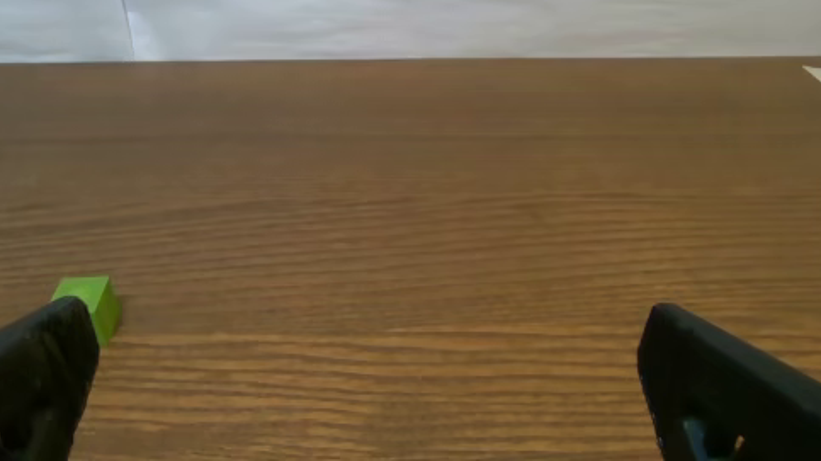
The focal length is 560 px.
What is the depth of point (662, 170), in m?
0.446
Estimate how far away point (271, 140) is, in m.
0.483
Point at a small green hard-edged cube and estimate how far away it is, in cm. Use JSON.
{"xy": [89, 284], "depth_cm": 30.6}
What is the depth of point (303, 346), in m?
0.302
